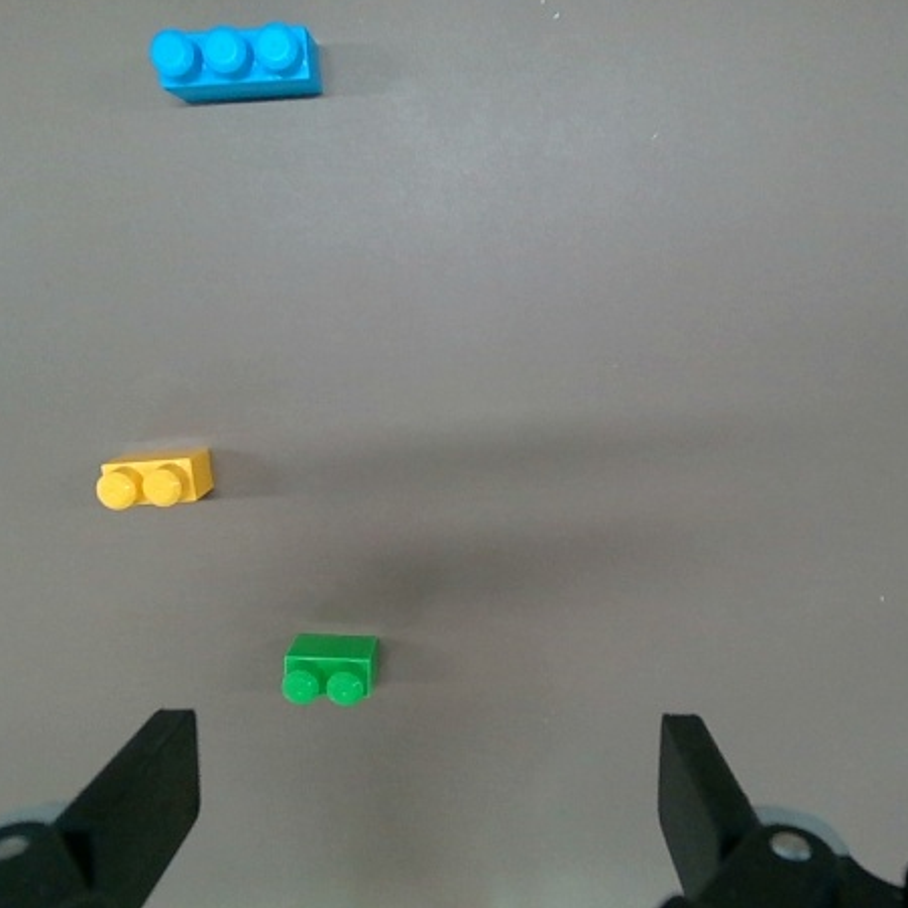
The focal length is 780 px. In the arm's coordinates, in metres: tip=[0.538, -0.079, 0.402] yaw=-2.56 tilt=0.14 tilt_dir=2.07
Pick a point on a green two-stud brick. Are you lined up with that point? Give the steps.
Green two-stud brick: pixel (335, 666)
Spot straight below the gripper: (474, 392)
Error right in the picture ≈ -0.102 m
Error up in the picture ≈ -0.189 m
Picture right, in the arm's axes = (cos(yaw), sin(yaw)) = (cos(-2.56), sin(-2.56)) = (-0.836, -0.549)
Picture up, in the arm's axes = (-sin(yaw), cos(yaw)) = (0.549, -0.836)
Move = error right × picture right + error up × picture up = -0.102 × (-0.836, -0.549) + (-0.189) × (0.549, -0.836) = (-0.018, 0.214) m
New position = tip + move = (0.538, -0.079) + (-0.018, 0.214) = (0.520, 0.135) m
Length of the move = √((-0.018)² + 0.214²) = 0.215 m
Lined up (within 0.02 m)? 0.215 ≥ 0.02, so no
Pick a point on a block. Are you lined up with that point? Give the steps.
Block: pixel (227, 63)
Spot straight below the gripper: (474, 392)
Error right in the picture ≈ -0.147 m
Error up in the picture ≈ 0.214 m
Picture right, in the arm's axes = (cos(yaw), sin(yaw)) = (cos(-2.56), sin(-2.56)) = (-0.836, -0.549)
Picture up, in the arm's axes = (-sin(yaw), cos(yaw)) = (0.549, -0.836)
Move = error right × picture right + error up × picture up = -0.147 × (-0.836, -0.549) + 0.214 × (0.549, -0.836) = (0.240, -0.098) m
New position = tip + move = (0.538, -0.079) + (0.240, -0.098) = (0.778, -0.177) m
Length of the move = √(0.240² + (-0.098)²) = 0.259 m
Lined up (within 0.02 m)? 0.259 ≥ 0.02, so no
